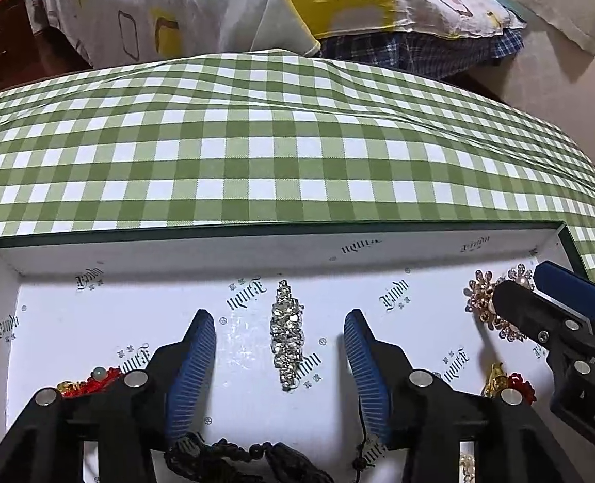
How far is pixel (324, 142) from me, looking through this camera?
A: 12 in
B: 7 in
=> B: 7 in
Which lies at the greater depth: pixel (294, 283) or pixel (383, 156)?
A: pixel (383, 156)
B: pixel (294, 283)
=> A: pixel (383, 156)
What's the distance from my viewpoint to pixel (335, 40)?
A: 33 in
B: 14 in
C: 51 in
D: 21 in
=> B: 14 in
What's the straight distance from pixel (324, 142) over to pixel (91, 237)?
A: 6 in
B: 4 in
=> A: 6 in
